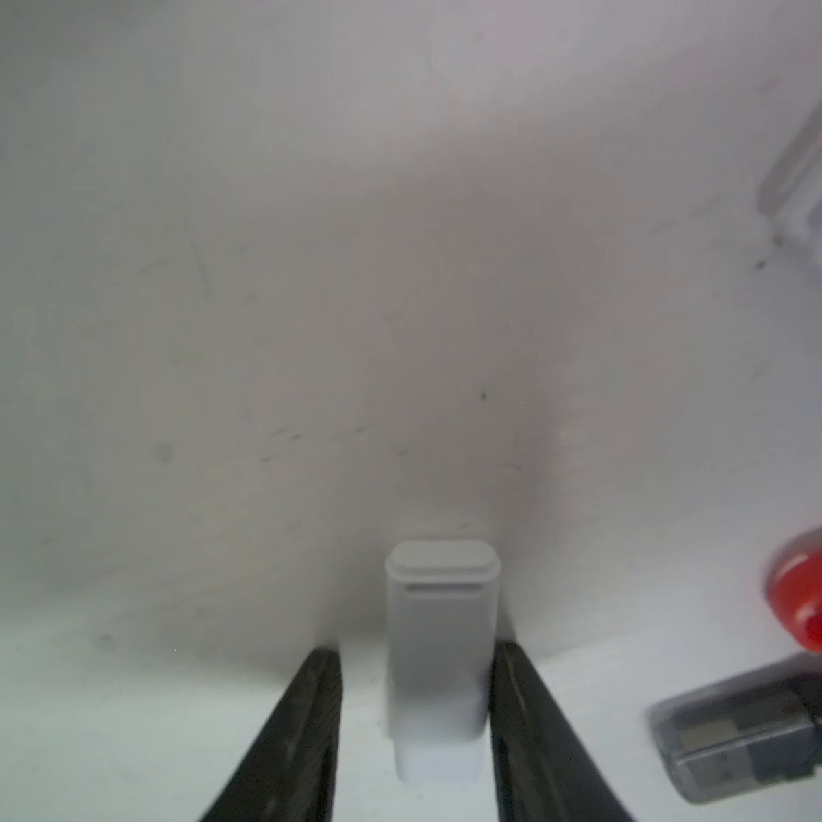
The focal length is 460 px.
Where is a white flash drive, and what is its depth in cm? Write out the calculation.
Location: (441, 572)
Endpoints: (389, 662), (491, 662)
Span in pixels = 491 - 389 = 102 px
Physical span ≈ 1.8 cm
Depth = focal length · physical span / span in pixels = 460 · 1.8 / 102 = 8.1 cm
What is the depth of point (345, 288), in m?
0.061
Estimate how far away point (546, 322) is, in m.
0.063
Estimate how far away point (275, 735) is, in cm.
6.9
